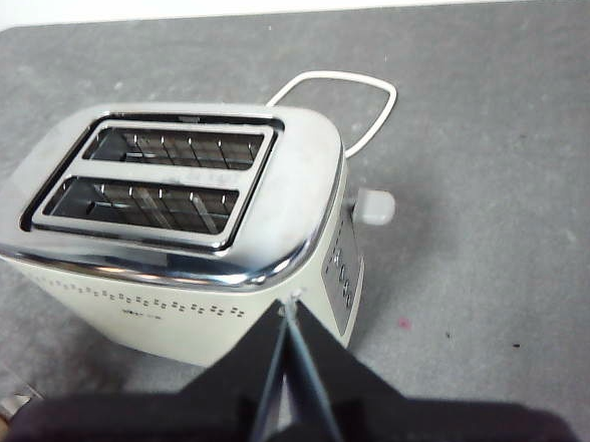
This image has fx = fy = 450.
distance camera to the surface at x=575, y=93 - 53.1 centimeters.
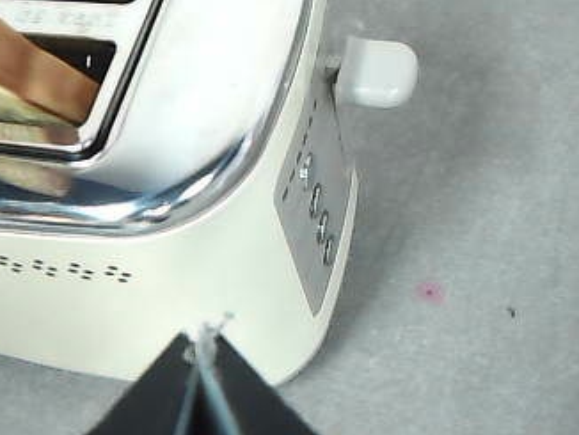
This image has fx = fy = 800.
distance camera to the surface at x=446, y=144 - 44.5 centimeters.
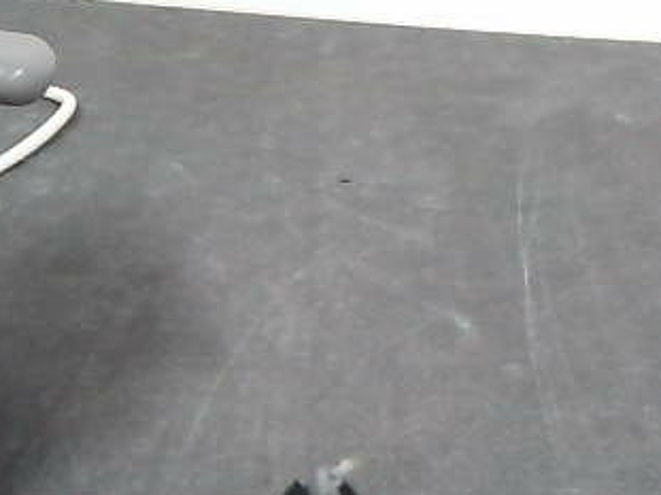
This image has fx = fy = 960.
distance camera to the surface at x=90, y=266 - 41.3 centimeters.
